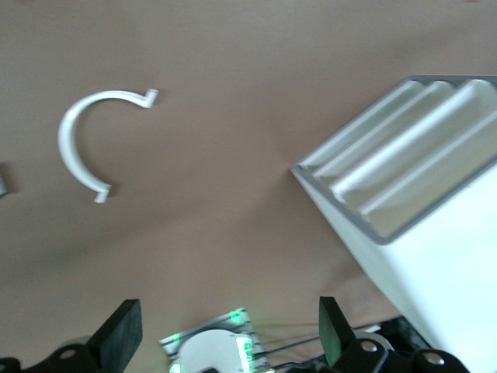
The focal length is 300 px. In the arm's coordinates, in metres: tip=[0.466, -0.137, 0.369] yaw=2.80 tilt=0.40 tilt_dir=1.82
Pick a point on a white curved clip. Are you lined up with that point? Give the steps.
White curved clip: pixel (67, 151)
Going straight down, the gripper lands at: (191, 140)
Gap right in the picture: about -0.181 m
Gap up in the picture: about 0.004 m
Picture right, in the arm's axes = (cos(yaw), sin(yaw)) = (cos(2.80), sin(2.80)) = (-0.942, 0.335)
Picture up, in the arm's axes = (-sin(yaw), cos(yaw)) = (-0.335, -0.942)
Move = gap right * picture right + gap up * picture up = -0.181 * (-0.942, 0.335) + 0.004 * (-0.335, -0.942) = (0.169, -0.064) m
Goal = tip + move = (0.466, -0.137) + (0.169, -0.064) = (0.635, -0.201) m
Length of the move = sqrt(0.169^2 + (-0.064)^2) = 0.181 m
Lined up (within 0.02 m)? 0.181 >= 0.02, so no
